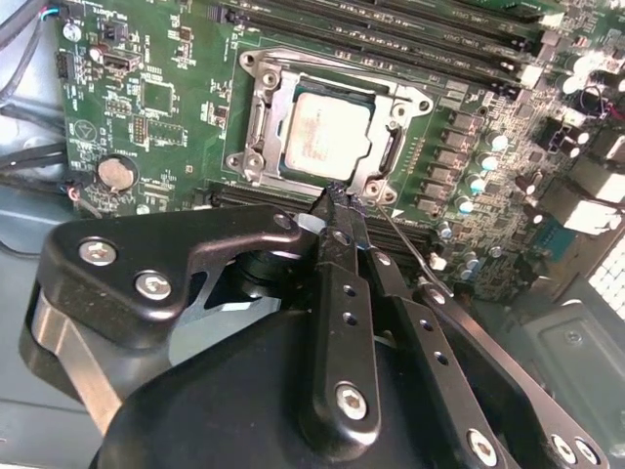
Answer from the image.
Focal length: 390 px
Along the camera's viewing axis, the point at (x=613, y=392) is 17 cm out.
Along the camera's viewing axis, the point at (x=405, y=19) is 18 cm out.
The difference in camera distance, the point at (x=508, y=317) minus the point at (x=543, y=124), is 3 cm.
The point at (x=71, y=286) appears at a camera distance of 6 cm.
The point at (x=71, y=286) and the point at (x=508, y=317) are 25 cm apart.
